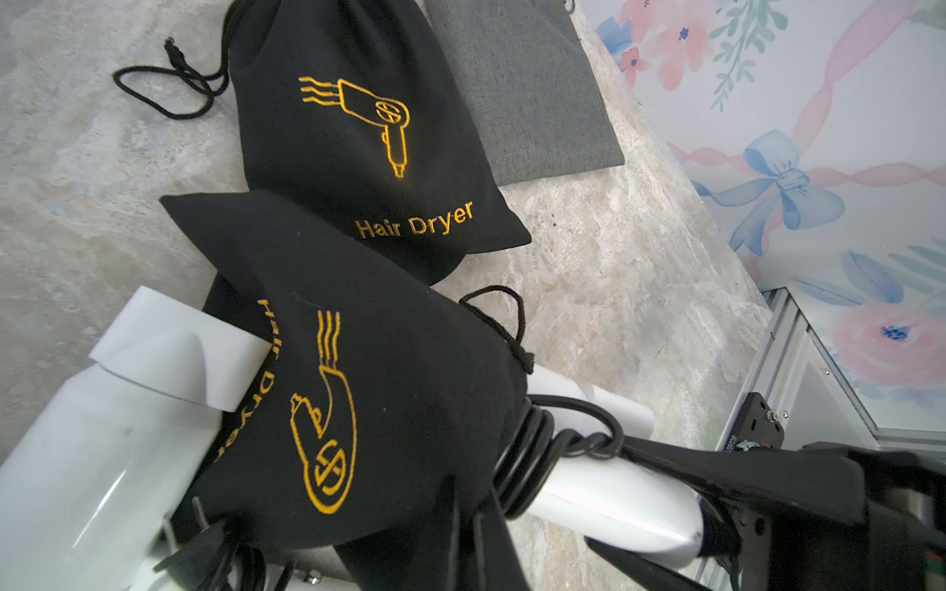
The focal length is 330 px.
<question>How far is the fingertip position from the black drawstring pouch located at 359,138? I need it in inches. Format: JSON</question>
<answer>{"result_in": 7.5}</answer>
